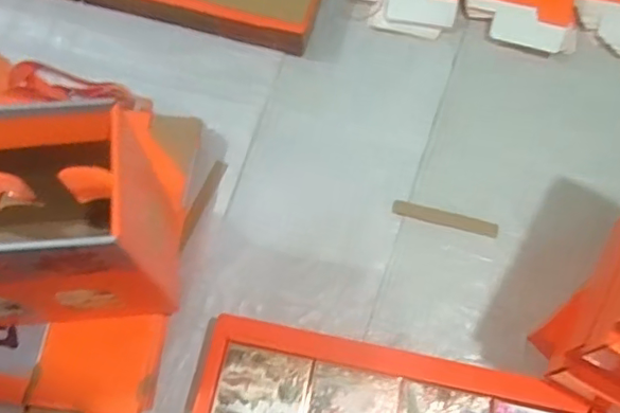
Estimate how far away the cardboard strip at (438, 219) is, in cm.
76.3
